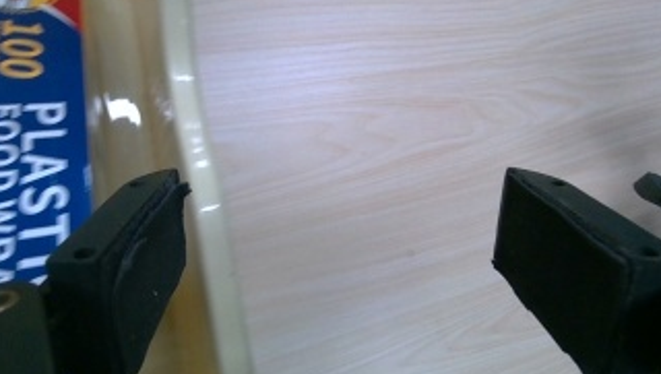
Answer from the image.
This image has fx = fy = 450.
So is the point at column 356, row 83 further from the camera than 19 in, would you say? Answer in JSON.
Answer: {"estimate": false}
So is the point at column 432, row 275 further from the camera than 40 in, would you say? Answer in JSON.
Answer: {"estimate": false}
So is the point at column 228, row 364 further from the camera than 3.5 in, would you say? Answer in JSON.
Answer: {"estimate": true}
